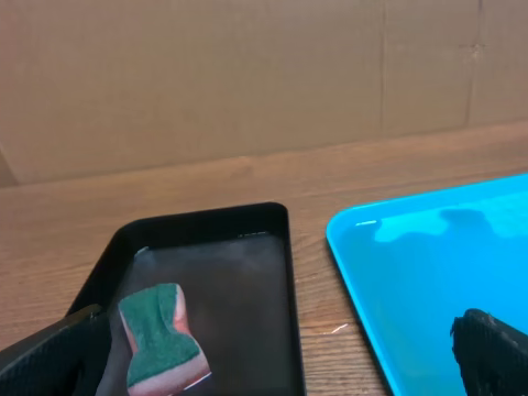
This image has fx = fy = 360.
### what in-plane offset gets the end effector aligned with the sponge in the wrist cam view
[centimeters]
left by 7.8, down by 14.0

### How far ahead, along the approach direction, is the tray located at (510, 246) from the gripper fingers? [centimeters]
21.4

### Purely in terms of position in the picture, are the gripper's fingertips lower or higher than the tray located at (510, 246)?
lower

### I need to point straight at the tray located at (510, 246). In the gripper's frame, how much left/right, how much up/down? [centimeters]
right by 21.7, down by 11.8

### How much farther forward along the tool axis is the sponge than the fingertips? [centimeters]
9.8

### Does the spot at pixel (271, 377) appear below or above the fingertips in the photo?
below

